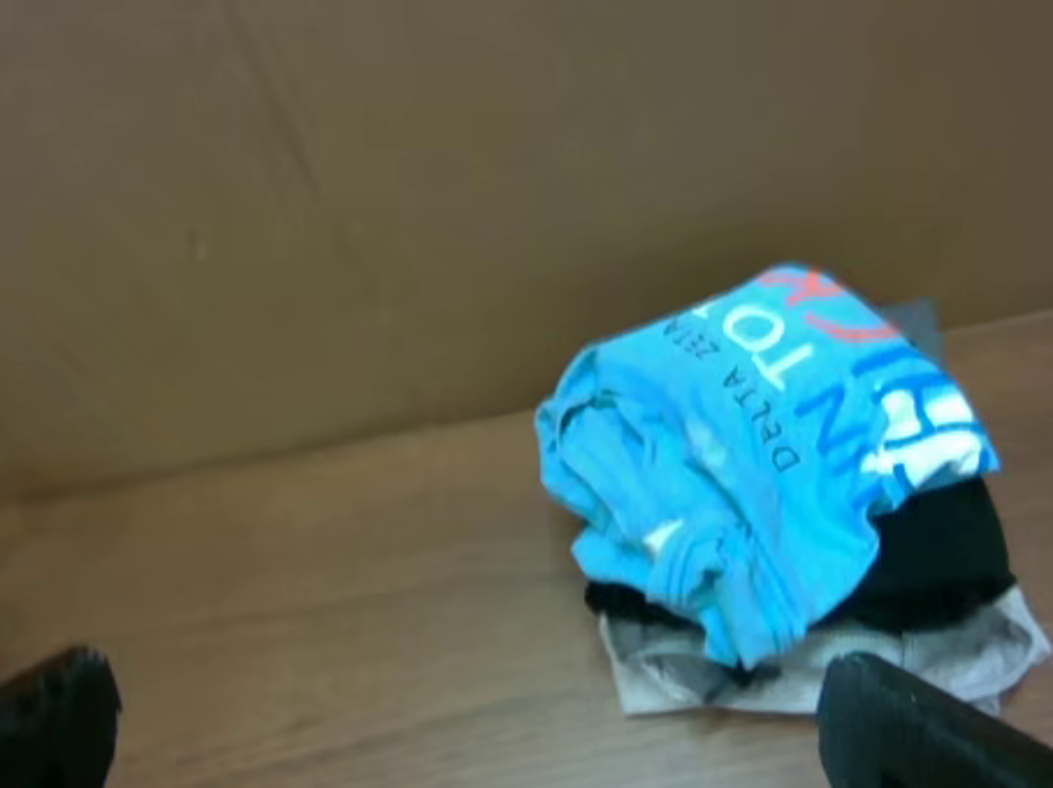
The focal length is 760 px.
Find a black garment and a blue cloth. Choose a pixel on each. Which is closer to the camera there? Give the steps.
Black garment: at (940, 575), depth ≈ 39.5 cm
Blue cloth: at (748, 425), depth ≈ 45.1 cm
Compare the depths: 39.5 < 45.1
Closer: black garment
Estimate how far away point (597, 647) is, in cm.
55.1
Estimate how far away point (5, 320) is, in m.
0.583
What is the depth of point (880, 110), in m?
0.482
